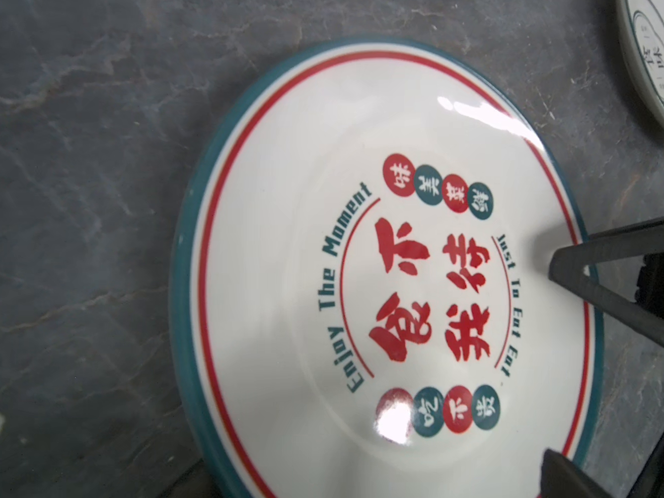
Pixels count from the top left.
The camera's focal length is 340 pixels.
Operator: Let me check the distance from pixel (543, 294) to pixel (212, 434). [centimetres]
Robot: 16.8 cm
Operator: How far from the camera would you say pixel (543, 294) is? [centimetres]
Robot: 17.0 cm
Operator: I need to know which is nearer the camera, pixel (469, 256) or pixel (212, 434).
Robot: pixel (212, 434)
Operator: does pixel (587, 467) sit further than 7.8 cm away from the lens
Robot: yes
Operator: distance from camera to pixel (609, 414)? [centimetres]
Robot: 18.5 cm
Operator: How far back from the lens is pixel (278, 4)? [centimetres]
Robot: 15.4 cm
